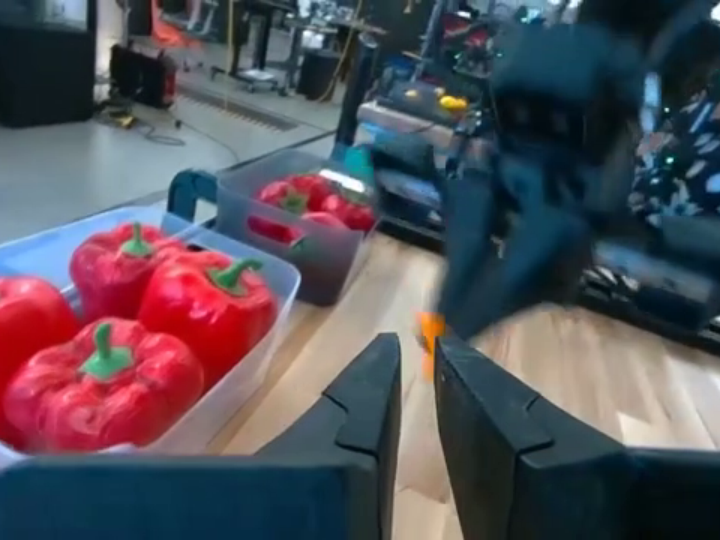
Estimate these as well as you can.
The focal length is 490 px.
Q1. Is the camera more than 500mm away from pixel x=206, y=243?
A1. no

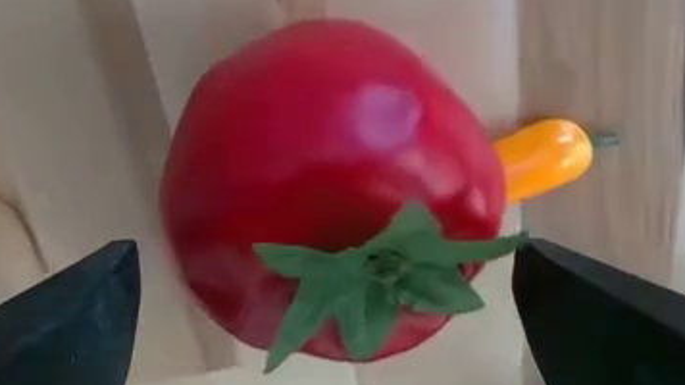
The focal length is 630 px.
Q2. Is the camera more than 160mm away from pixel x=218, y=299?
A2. no

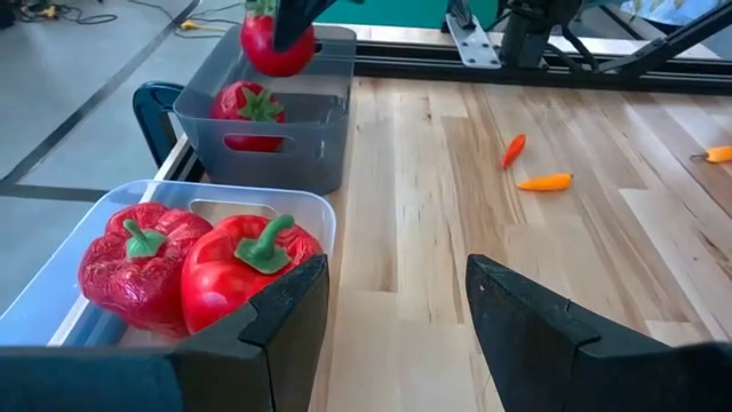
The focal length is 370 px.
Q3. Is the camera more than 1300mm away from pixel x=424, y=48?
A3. no

